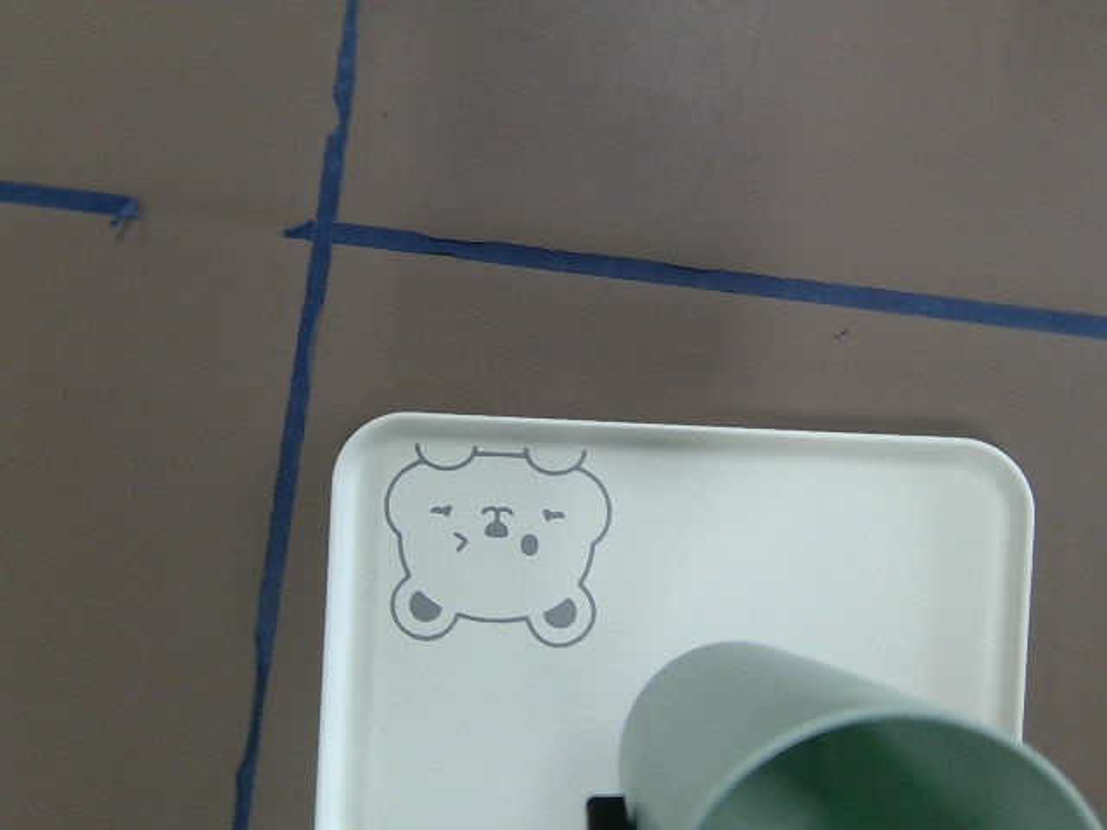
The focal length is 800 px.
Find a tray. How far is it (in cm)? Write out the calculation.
Pixel: (524, 566)
Opposite edges: (327, 619), (1025, 651)
Apparent span = √((1025 - 327)² + (651 - 619)²) = 699 px
True span ≈ 31.5 cm
Distance from the camera = focal length · true span / apparent span = 800 · 31.5 / 699 = 36.1 cm
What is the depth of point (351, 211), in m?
0.371
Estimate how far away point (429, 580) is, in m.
0.368
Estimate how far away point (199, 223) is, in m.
0.373
